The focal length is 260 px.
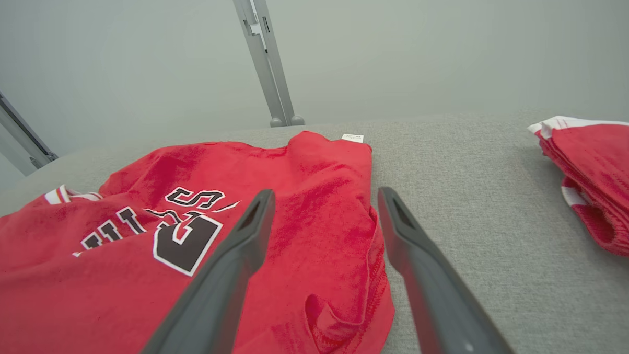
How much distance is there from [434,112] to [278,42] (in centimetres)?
45.1

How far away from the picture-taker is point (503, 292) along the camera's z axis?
0.166 metres

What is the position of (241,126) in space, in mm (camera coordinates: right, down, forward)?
(-237, -162, 830)

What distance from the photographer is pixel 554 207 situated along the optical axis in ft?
0.684

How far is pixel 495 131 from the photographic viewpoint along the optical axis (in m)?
0.315

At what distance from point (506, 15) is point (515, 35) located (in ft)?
0.174

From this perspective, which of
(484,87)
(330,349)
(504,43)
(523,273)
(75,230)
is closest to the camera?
(330,349)

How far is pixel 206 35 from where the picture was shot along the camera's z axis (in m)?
0.671

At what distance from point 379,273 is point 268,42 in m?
0.652

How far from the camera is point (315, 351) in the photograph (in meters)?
0.149

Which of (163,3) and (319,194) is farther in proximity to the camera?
(163,3)

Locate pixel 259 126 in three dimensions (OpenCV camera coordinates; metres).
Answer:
(-0.175, -0.159, 0.822)

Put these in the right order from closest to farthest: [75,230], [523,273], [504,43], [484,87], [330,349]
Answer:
[330,349] → [523,273] → [75,230] → [504,43] → [484,87]

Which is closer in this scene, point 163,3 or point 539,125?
point 539,125

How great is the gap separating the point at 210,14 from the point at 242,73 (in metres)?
0.156

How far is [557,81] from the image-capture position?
59.5 centimetres

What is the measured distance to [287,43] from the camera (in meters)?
0.650

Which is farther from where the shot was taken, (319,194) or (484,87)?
(484,87)

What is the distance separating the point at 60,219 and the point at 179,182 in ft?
0.364

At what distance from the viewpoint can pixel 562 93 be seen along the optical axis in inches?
23.94

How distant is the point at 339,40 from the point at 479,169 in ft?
1.650

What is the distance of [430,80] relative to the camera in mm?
646

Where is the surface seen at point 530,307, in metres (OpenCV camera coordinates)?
(0.135, 0.082, 0.156)
